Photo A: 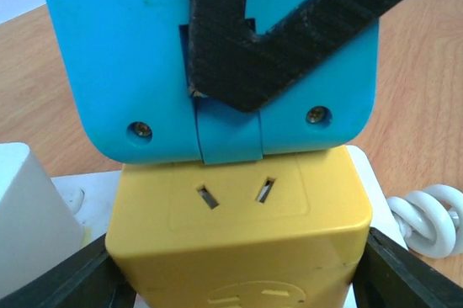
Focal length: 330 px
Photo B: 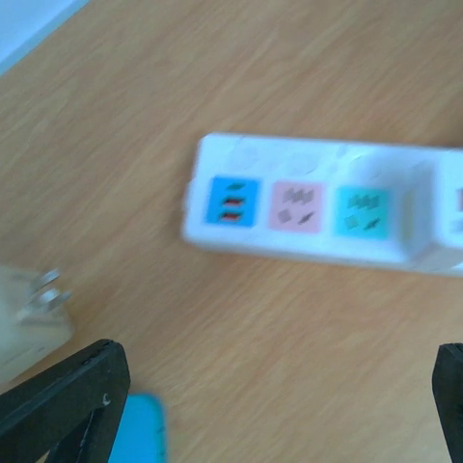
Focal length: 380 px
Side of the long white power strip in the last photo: right.
